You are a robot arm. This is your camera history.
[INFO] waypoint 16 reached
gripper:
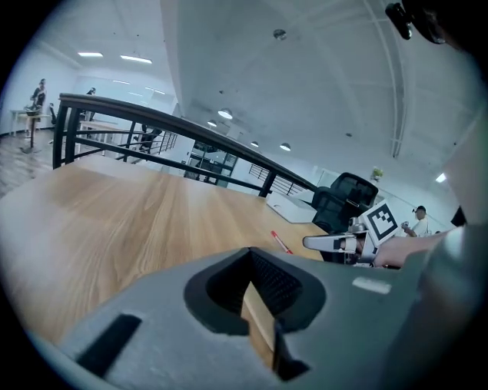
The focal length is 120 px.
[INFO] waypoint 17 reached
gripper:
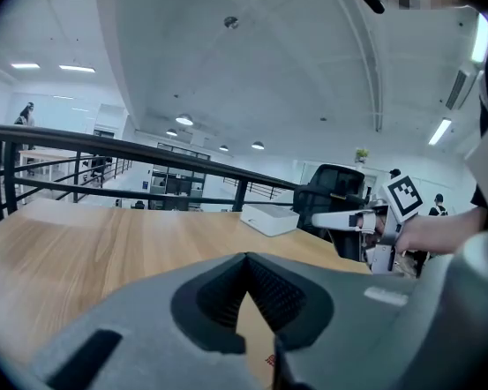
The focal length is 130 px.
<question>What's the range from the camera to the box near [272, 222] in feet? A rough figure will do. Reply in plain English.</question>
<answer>The depth at the box near [272, 222] is 2 feet.</answer>
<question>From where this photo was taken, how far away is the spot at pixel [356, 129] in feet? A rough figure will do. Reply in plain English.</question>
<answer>The spot at pixel [356, 129] has a depth from the camera of 12 feet.</answer>
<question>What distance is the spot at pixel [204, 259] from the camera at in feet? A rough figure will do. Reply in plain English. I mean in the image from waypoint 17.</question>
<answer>The spot at pixel [204, 259] has a depth from the camera of 1 foot.</answer>
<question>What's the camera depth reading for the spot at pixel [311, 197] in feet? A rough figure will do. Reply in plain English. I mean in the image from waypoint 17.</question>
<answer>The z-distance from the camera to the spot at pixel [311, 197] is 3 feet.</answer>
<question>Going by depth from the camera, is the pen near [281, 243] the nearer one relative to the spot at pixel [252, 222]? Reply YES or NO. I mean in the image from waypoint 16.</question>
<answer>YES</answer>
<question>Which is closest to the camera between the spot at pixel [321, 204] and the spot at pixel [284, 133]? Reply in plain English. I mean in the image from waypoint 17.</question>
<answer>Of the spot at pixel [284, 133] and the spot at pixel [321, 204], the one nearer the lens is the spot at pixel [321, 204].</answer>
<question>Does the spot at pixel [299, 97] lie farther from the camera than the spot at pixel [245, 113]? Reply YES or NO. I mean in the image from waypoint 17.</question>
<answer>NO</answer>
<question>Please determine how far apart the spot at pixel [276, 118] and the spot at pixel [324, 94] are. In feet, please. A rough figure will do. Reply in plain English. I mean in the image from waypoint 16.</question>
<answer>The distance from the spot at pixel [276, 118] to the spot at pixel [324, 94] is 8 feet.</answer>
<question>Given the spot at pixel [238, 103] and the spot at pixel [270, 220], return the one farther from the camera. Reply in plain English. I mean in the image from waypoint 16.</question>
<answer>Of the spot at pixel [238, 103] and the spot at pixel [270, 220], the camera is farther from the spot at pixel [238, 103].</answer>
